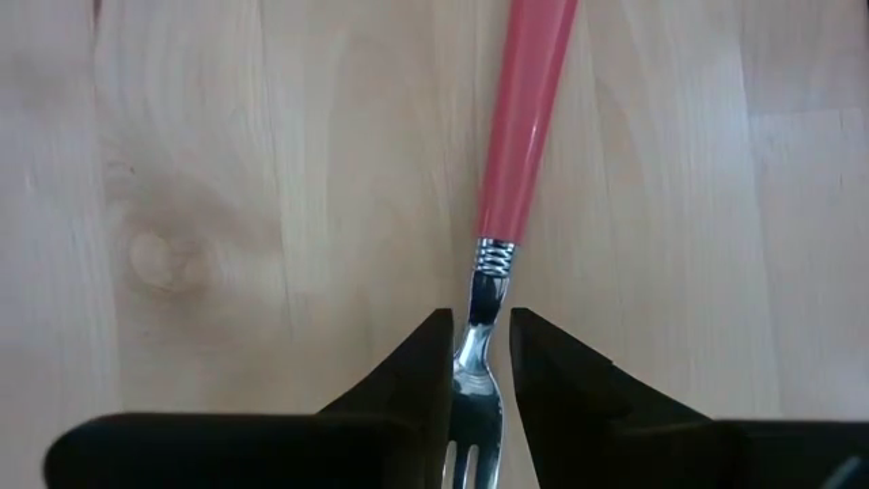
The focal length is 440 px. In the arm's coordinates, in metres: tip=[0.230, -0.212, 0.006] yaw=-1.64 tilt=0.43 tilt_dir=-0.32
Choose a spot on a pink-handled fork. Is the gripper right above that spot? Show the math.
Pink-handled fork: at (509, 177)
Where the gripper would land: (473, 322)
Offset right in the picture ~ 0.009 m
Offset up in the picture ~ 0.038 m
Picture right, in the arm's axes = (cos(yaw), sin(yaw)) = (cos(-1.64), sin(-1.64)) = (-0.069, -0.998)
Picture up, in the arm's axes = (-sin(yaw), cos(yaw)) = (0.998, -0.069)
Move = offset right * picture right + offset up * picture up = 0.009 * (-0.069, -0.998) + 0.038 * (0.998, -0.069) = (0.037, -0.012) m
Goal = tip + move = (0.230, -0.212) + (0.037, -0.012) = (0.267, -0.224) m
Distance to move = sqrt(0.037**2 + (-0.012)**2) = 0.039 m
Lined up (within 0.02 m)? 0.039 >= 0.02, so no
